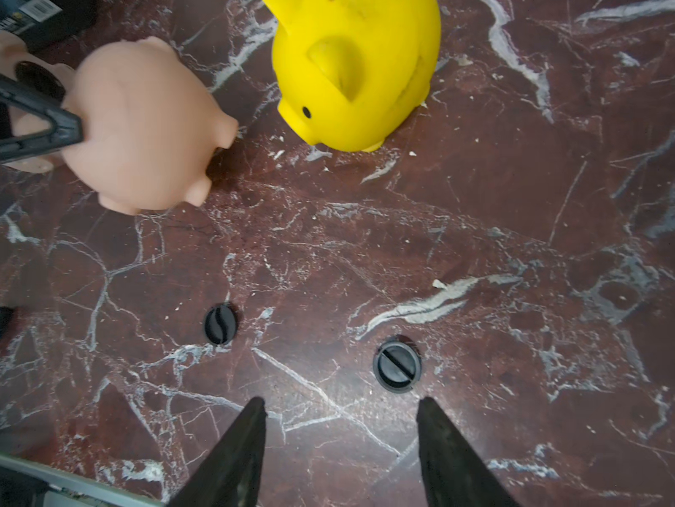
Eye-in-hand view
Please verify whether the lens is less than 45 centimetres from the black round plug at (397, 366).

Yes

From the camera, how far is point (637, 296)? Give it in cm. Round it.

18

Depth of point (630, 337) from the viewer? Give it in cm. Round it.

18

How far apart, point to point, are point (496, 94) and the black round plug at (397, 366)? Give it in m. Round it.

0.21

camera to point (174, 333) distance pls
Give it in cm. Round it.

29

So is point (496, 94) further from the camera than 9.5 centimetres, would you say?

Yes

